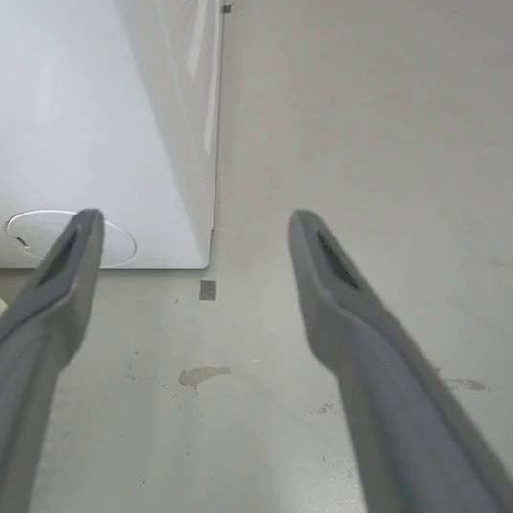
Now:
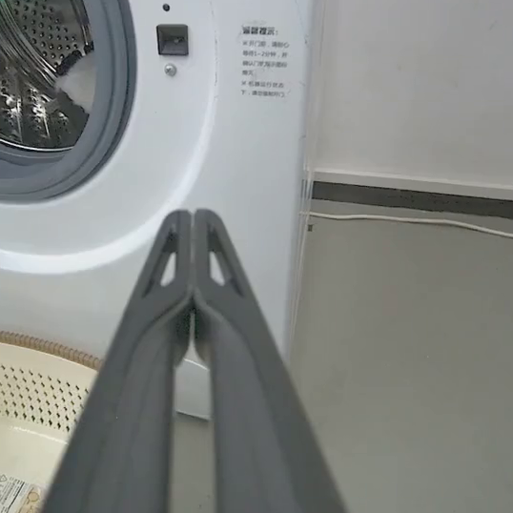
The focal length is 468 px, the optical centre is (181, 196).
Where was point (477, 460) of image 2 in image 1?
[448, 240]
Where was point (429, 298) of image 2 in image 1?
[378, 63]
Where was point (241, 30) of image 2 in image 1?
out of view
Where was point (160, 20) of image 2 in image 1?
out of view
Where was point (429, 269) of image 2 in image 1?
[375, 27]
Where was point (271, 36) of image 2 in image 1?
out of view
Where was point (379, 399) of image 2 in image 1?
[328, 195]
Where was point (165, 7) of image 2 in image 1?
out of view
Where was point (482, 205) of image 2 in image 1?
out of view
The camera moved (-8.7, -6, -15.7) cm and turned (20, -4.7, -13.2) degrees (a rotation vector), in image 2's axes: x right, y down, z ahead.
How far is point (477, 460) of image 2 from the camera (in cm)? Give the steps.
In image 1: (448, 240)
Lens distortion: too large to triangulate
Depth by eye ≈ 53.2 cm
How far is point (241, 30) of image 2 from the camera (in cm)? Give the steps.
In image 1: out of view, so can't triangulate
Depth by eye ≈ 29.8 cm
